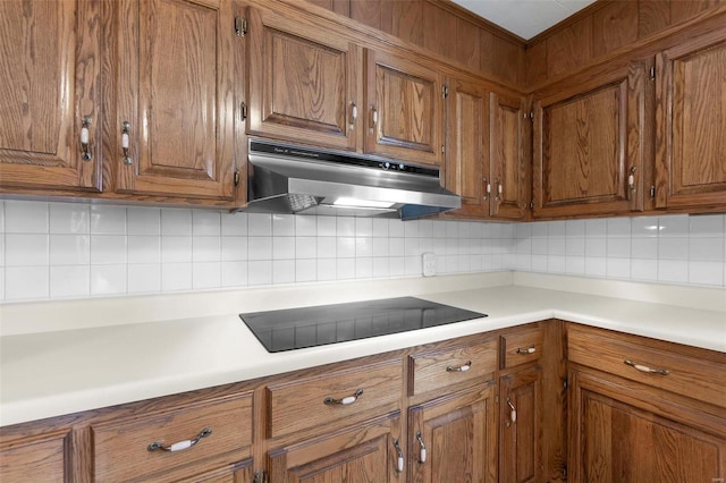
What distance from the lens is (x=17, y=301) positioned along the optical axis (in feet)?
3.67

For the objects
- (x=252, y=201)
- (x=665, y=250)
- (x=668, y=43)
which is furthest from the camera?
(x=665, y=250)

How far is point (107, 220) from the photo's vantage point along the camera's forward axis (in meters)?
1.25

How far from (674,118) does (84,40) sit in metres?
2.07

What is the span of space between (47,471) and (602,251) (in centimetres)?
234

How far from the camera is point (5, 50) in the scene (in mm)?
868

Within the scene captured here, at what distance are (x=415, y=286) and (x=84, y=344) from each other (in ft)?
4.64

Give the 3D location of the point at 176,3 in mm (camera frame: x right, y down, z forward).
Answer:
(-568, -724, 1075)

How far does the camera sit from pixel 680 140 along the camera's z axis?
1.42 m

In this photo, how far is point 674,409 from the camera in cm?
120

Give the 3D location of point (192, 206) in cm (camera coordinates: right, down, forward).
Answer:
(-58, -12, 119)

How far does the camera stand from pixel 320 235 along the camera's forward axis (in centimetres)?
168

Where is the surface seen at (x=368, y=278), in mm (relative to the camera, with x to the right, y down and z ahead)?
(26, 188, 1804)

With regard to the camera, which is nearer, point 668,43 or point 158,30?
point 158,30

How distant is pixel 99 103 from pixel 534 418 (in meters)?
1.96

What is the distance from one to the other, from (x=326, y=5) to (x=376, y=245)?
1087mm

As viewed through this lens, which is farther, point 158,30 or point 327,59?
point 327,59

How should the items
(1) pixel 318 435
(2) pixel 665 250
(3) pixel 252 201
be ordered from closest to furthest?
(1) pixel 318 435 → (3) pixel 252 201 → (2) pixel 665 250

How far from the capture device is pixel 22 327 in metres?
1.10

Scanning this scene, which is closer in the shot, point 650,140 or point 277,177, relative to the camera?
point 277,177

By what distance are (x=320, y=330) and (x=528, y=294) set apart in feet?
4.39

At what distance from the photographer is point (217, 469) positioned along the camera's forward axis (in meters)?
0.86

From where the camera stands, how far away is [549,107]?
189 cm
